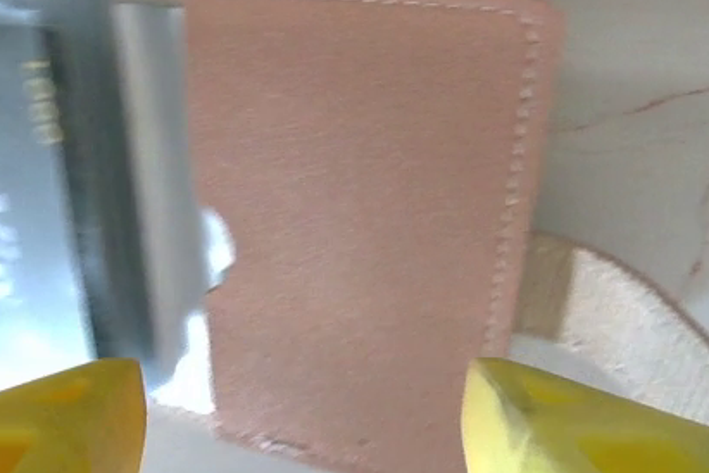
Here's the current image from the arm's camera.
- how far is the tan strap at (587, 304) off the gripper centerline, left or right?
- Right 0.055 m.
- How much more forward travel do the fingers need to be level with the tan strap at (587, 304)?
- 0.035 m.
